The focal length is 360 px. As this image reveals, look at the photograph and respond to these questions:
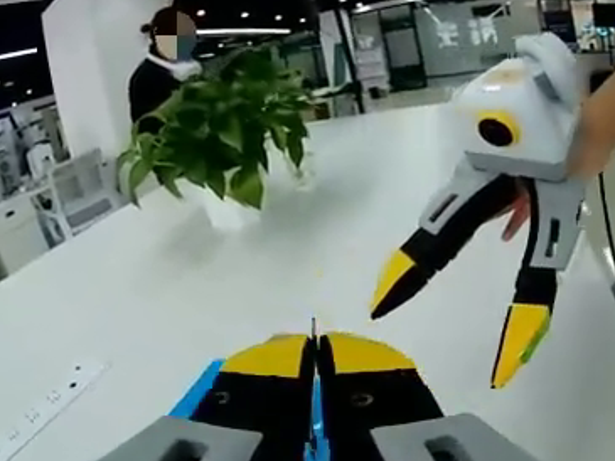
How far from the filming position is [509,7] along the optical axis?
422.8 centimetres

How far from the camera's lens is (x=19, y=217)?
1.875m

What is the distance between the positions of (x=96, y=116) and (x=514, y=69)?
3.436 m

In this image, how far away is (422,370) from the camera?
11.92 inches

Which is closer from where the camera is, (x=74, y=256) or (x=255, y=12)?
(x=74, y=256)

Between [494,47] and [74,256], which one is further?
[494,47]

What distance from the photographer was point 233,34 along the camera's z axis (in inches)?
189.67

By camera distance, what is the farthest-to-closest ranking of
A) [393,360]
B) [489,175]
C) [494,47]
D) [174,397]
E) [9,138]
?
1. [494,47]
2. [9,138]
3. [174,397]
4. [489,175]
5. [393,360]

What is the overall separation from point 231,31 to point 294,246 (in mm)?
5311

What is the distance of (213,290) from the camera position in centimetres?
51.6

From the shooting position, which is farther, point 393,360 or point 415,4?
point 415,4

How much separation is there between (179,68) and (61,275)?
108.5cm

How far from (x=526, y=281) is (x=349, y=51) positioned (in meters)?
1.920

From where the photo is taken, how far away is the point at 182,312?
47.3cm

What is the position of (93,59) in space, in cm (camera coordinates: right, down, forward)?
(-194.6, -144.5, 249.4)

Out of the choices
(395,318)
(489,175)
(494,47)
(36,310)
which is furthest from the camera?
(494,47)

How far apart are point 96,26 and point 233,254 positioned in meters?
3.111

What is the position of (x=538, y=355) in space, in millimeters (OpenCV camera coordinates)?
(210, 126, 266)

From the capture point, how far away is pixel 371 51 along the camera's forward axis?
5.204 meters

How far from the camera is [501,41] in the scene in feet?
14.871

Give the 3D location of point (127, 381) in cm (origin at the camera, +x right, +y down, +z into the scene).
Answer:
(-20.8, 18.5, 35.4)

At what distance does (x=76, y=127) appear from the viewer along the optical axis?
294.7 centimetres

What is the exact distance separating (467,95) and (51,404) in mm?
519
